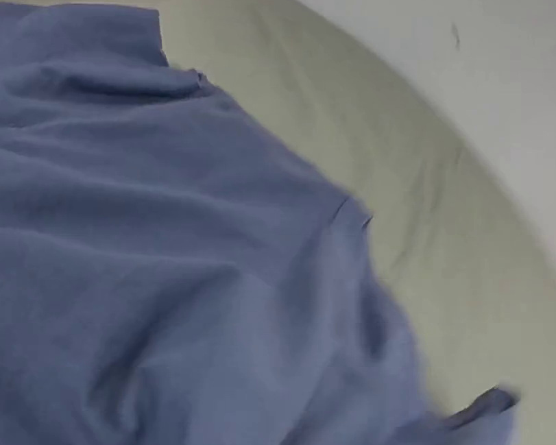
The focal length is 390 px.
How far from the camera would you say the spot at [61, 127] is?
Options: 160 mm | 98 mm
160 mm
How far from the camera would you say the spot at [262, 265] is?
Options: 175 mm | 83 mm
175 mm
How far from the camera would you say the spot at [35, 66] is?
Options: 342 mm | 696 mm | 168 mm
168 mm
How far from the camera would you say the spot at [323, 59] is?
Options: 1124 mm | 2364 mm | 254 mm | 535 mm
535 mm
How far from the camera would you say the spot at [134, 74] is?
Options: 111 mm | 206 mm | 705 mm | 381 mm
206 mm
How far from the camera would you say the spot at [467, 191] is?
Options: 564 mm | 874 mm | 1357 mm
564 mm
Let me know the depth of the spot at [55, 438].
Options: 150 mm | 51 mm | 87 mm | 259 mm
87 mm
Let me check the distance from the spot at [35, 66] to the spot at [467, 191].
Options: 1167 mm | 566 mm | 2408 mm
566 mm
